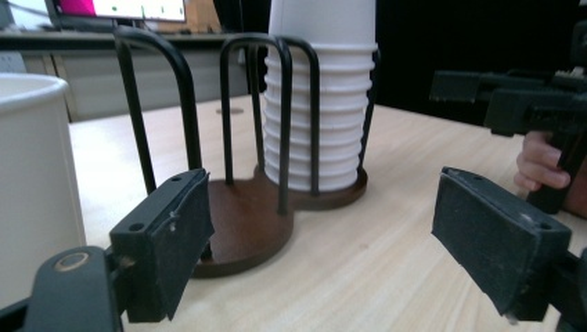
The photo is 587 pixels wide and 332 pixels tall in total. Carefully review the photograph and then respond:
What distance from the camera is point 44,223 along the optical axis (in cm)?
12.8

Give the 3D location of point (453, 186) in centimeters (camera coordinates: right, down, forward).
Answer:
(4.4, 0.5, 8.2)

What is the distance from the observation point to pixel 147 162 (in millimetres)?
194

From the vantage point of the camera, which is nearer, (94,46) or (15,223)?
(15,223)

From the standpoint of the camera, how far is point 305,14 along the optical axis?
7.86 inches

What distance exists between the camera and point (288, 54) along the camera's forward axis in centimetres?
17.8

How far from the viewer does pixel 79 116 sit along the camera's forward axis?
51.19 inches

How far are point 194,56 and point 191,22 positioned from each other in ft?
2.005

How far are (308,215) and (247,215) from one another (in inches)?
1.97

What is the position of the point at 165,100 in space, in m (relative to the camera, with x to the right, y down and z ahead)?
(-0.655, -0.339, 1.527)

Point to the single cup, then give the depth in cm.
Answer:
(35, 180), 11.9 cm

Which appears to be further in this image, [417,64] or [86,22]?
[86,22]

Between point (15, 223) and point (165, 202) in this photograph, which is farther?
point (15, 223)

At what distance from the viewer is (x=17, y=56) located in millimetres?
1073

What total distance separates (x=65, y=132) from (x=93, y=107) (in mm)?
1451

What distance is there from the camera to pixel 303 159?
0.776ft

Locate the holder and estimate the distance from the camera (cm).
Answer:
(242, 222), 21.0 cm

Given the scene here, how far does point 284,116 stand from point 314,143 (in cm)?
4.2

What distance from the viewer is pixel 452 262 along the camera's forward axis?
196 mm
